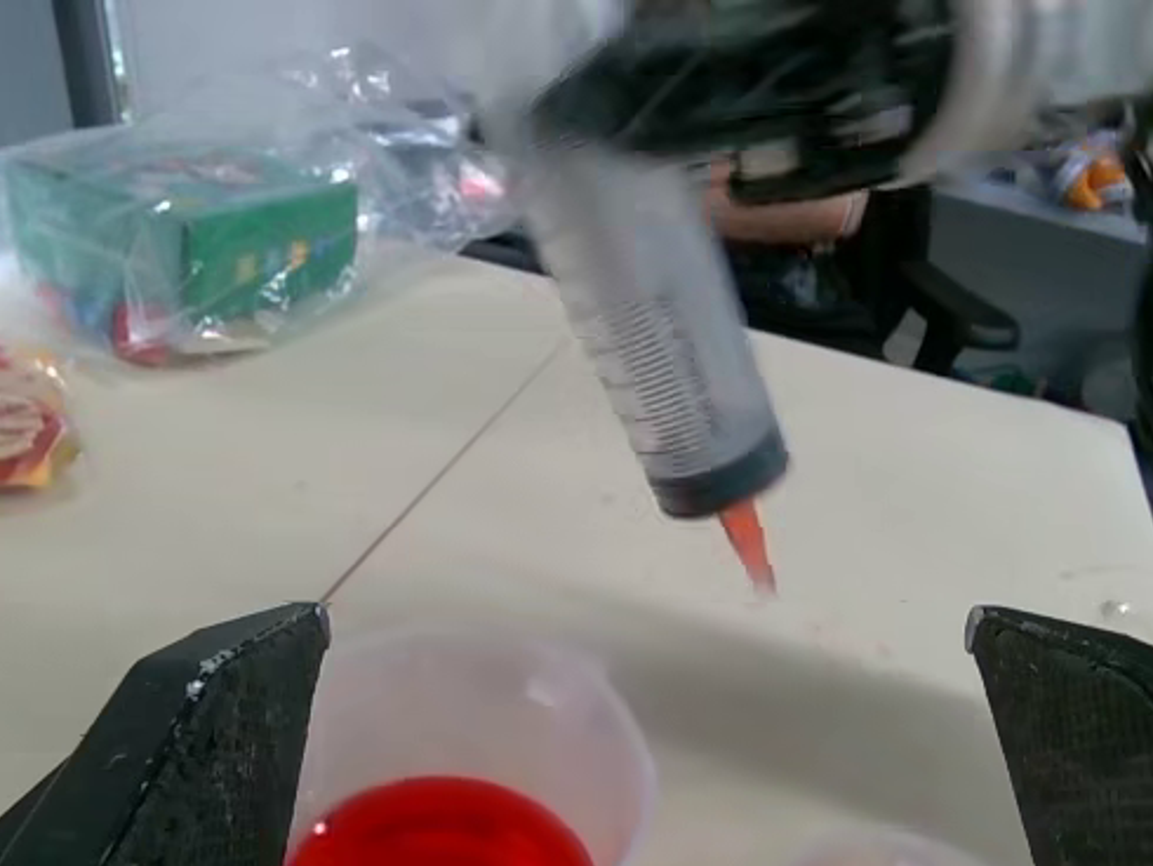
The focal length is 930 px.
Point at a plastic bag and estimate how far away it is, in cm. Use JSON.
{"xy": [196, 229], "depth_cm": 49.5}
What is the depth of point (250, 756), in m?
0.078
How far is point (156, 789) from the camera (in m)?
0.063
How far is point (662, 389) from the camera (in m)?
0.224
